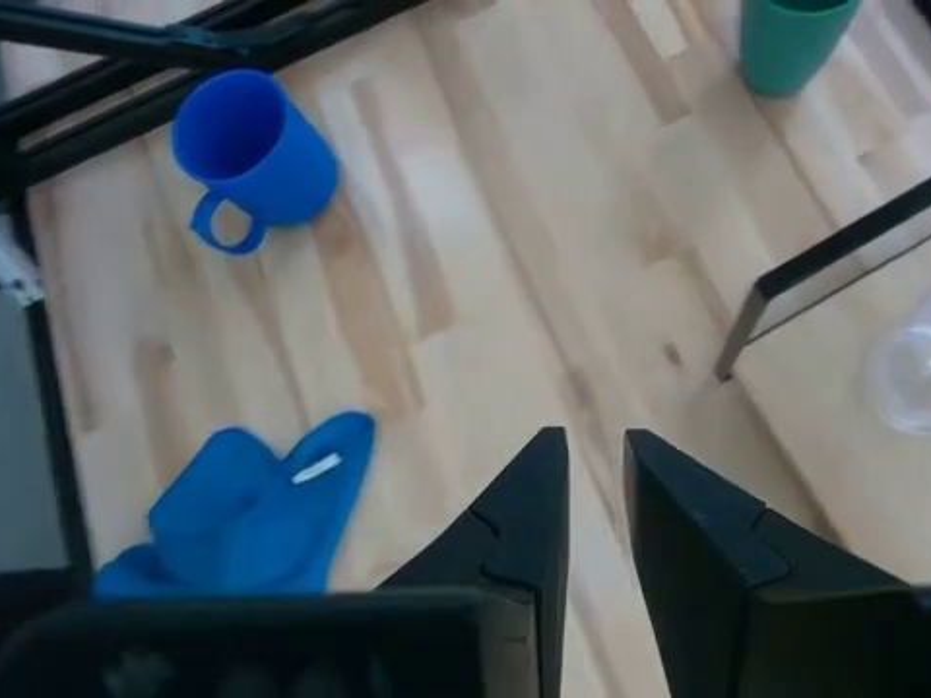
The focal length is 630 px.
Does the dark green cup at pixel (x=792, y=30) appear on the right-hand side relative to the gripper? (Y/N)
Y
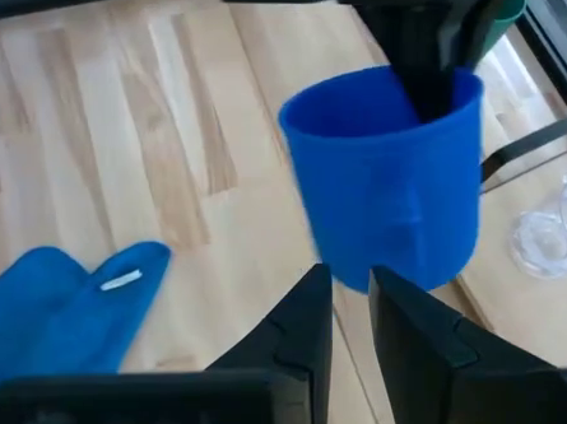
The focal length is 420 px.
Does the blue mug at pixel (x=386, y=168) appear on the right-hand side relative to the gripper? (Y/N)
Y
